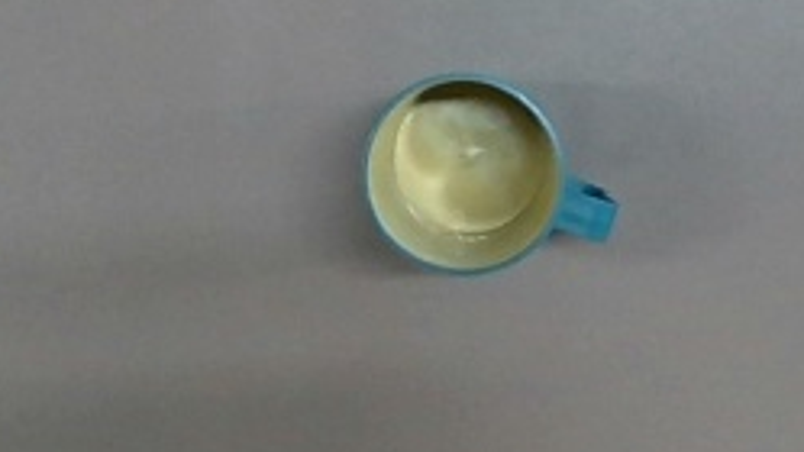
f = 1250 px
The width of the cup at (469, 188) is 88 mm.
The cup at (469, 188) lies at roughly 593 mm from the camera.
